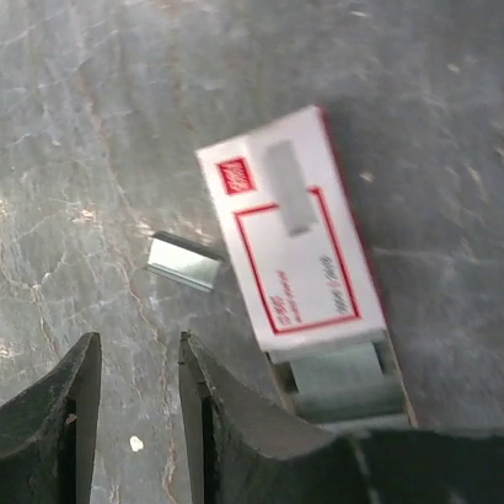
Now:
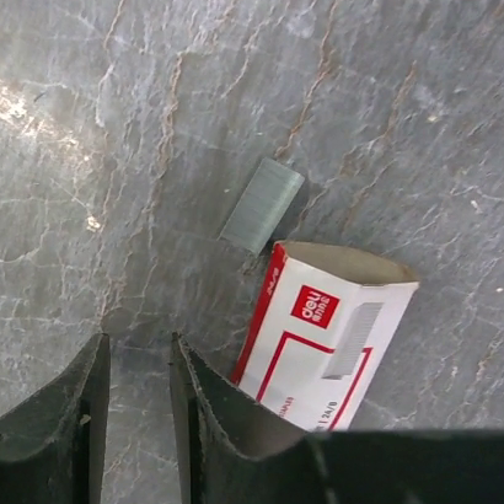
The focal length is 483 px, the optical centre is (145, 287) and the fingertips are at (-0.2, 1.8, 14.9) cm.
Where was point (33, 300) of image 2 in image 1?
[80, 293]
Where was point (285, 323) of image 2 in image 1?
[229, 205]
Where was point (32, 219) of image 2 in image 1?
[52, 231]
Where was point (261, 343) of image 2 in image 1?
[229, 236]
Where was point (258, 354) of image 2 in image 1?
[233, 246]
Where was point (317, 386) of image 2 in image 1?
[294, 248]
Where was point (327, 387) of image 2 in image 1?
[305, 245]
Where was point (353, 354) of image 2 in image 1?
[301, 198]
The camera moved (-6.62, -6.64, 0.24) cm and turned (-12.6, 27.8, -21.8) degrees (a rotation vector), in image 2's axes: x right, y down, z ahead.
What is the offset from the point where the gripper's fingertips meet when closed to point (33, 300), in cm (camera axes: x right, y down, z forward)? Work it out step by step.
In image 1: (80, 293)
Lens distortion: small
Without the rotation = (80, 293) rotated by (12.6, -27.8, 21.8) degrees = (-173, 92)
Shift in y = 92 - 300 = -208 px
Pixels from centre = 92 - 287 = -195 px
Depth = (focal length * move down - pixels from centre * move ahead) / shift = (483 * (-6.64) - (-195) * 0.24) / (-208) = (-3207.12 - (-46.8)) / (-208) = -3160.32 / (-208) = 15.2 cm
Right of the camera = (x - centre x) * depth / focal length = (33 - 145) * 15.2 / 483 = -3.5 cm
Down from the camera = (y - centre y) * depth / focal length = (300 - 287) * 15.2 / 483 = 0.4 cm
From the fingertips = (right, down, depth) - fingertips = (-3.5, 0.4, 15.2) - (-0.2, 1.8, 14.9) = (-3.3, -1.4, 0.3) cm
Would the fingertips close on that exact spot? maybe
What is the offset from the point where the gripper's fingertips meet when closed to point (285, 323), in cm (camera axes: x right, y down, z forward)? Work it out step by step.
In image 1: (229, 205)
Lens distortion: small
Without the rotation = (229, 205) rotated by (12.6, -27.8, 21.8) degrees = (41, 82)
Shift in x = 41 - 285 = -244 px
Pixels from centre = 41 - 145 = -104 px
Depth = (focal length * move right - pixels from centre * move ahead) / shift = (483 * (-6.62) - (-104) * 0.24) / (-244) = (-3197.46 - (-24.96)) / (-244) = -3172.5 / (-244) = 13.0 cm
Right of the camera = (x - centre x) * depth / focal length = (285 - 145) * 13.0 / 483 = 3.8 cm
Down from the camera = (y - centre y) * depth / focal length = (323 - 287) * 13.0 / 483 = 1.0 cm
From the fingertips = (right, down, depth) - fingertips = (3.8, 1.0, 13.0) - (-0.2, 1.8, 14.9) = (4.0, -0.8, -1.9) cm
Would the fingertips close on that exact spot? no
